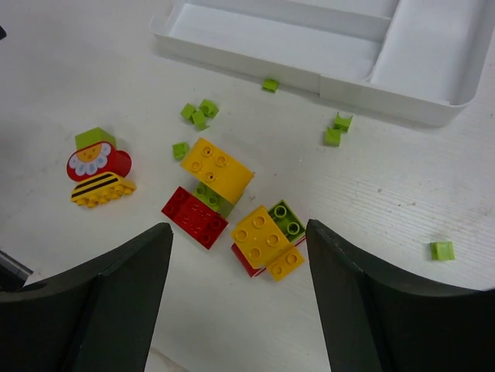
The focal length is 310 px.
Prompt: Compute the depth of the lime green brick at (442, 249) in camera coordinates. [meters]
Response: 0.264 m, roughly.

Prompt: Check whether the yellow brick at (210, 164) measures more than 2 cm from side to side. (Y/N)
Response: Y

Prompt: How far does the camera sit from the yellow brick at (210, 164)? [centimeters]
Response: Estimated at 25.9 cm.

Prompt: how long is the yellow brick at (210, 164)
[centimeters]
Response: I'd say 5.7 cm.

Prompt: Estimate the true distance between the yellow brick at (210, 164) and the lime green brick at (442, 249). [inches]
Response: Roughly 8.4 in.

